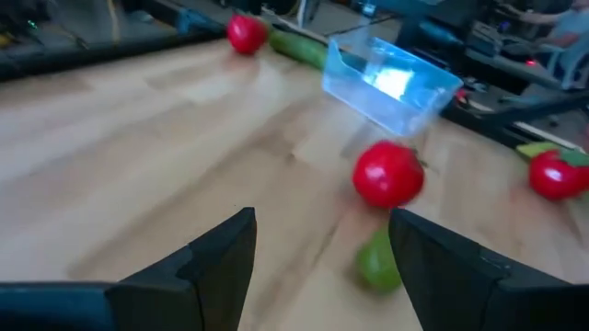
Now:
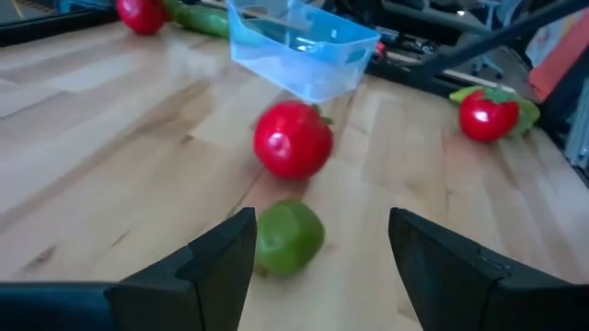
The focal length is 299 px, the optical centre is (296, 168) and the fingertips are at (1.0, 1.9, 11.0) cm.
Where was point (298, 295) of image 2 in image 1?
[390, 309]
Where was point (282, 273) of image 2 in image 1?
[384, 289]
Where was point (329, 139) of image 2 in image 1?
[421, 179]
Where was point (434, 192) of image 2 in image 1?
[505, 241]
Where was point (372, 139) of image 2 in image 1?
[445, 181]
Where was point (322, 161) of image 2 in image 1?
[413, 198]
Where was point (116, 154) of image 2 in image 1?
[236, 163]
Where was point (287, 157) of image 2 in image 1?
[386, 190]
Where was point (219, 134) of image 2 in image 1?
[316, 157]
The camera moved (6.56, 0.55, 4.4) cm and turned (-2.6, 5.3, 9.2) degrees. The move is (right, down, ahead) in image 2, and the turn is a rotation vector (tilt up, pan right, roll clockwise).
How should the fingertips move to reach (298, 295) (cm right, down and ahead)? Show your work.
Match in image 1: (390, 309)
Lens distortion: small
Corrected for the turn = (390, 309) rotated by (2.6, -5.3, -9.2) degrees = (378, 275)
Parallax in x = 378 - 298 = 80 px
Pixels from centre = 378 - 296 = 82 px
Depth = (focal length * move right - pixels from centre * move ahead) / parallax = (299 * 6.56 - 82 * 4.4) / 80 = (1961.44 - 360.8) / 80 = 1600.64 / 80 = 20.0 cm
Right of the camera = (x - centre x) * depth / focal length = (298 - 296) * 20.0 / 299 = 0.1 cm
Down from the camera = (y - centre y) * depth / focal length = (295 - 168) * 20.0 / 299 = 8.5 cm
From the fingertips = (right, down, depth) - fingertips = (0.1, 8.5, 20.0) - (1.0, 1.9, 11.0) = (-0.9, 6.6, 9.0) cm
Is that point where the fingertips would close? no
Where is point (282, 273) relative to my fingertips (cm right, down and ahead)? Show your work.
Match in image 1: (384, 289)
Lens distortion: small
Corrected for the turn = (384, 289) rotated by (2.6, -5.3, -9.2) degrees = (370, 258)
Parallax in x = 370 - 282 = 88 px
Pixels from centre = 370 - 296 = 74 px
Depth = (focal length * move right - pixels from centre * move ahead) / parallax = (299 * 6.56 - 74 * 4.4) / 88 = (1961.44 - 325.6) / 88 = 1635.84 / 88 = 18.6 cm
Right of the camera = (x - centre x) * depth / focal length = (282 - 296) * 18.6 / 299 = -0.9 cm
Down from the camera = (y - centre y) * depth / focal length = (273 - 168) * 18.6 / 299 = 6.5 cm
From the fingertips = (right, down, depth) - fingertips = (-0.9, 6.5, 18.6) - (1.0, 1.9, 11.0) = (-1.9, 4.6, 7.6) cm
Is that point where the fingertips would close? no
